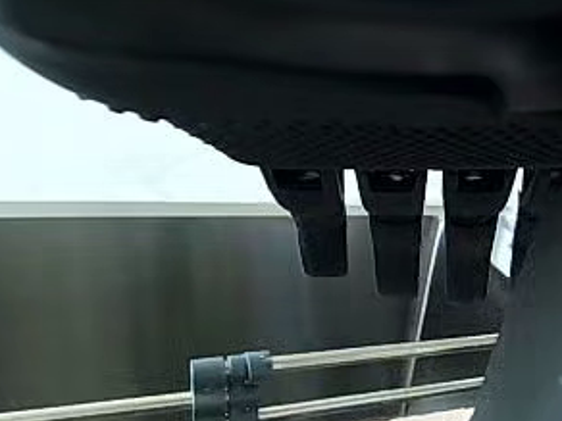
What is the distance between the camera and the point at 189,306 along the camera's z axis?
1.320ft

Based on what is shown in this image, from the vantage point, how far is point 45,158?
0.466 meters

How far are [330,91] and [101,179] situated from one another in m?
0.408

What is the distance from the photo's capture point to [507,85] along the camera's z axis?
53 millimetres

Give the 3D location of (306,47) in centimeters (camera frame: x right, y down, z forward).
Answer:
(0.2, -1.4, 5.3)

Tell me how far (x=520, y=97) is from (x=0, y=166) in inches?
17.62

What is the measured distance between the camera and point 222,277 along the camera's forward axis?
1.313 feet

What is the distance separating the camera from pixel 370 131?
0.077 meters

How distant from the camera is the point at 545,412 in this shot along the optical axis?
0.057 m

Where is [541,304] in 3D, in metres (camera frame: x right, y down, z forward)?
(0.029, 0.010, 0.061)

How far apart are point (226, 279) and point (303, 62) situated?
0.353 metres

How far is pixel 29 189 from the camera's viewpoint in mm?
435

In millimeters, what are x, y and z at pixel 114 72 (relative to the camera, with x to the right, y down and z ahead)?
(-14, -12, 61)

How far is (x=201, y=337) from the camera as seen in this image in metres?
0.408

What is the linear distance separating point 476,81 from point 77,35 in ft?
0.113

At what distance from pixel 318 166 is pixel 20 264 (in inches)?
12.88

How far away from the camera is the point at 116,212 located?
38.0 cm
